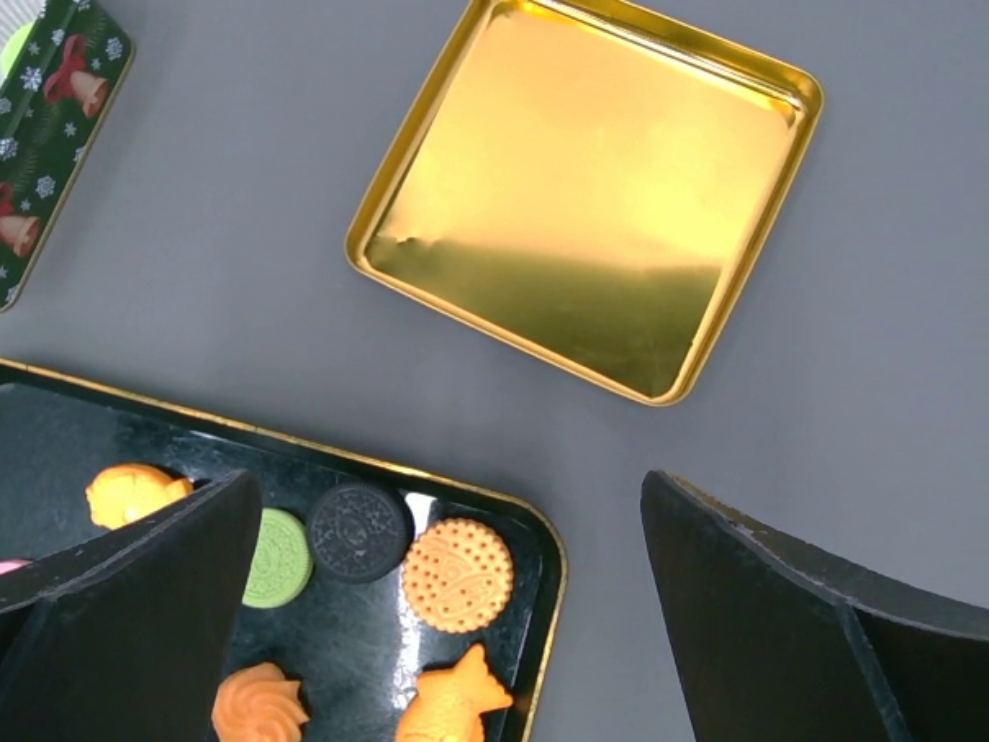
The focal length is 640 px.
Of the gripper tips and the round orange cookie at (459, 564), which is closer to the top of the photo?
the gripper tips
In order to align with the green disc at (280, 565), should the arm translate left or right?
left
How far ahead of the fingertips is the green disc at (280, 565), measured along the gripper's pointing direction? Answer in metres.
0.047m
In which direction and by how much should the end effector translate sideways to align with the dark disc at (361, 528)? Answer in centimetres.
4.1cm left
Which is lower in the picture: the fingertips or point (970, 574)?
point (970, 574)
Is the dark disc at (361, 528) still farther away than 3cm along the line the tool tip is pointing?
yes
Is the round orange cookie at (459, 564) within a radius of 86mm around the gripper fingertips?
no
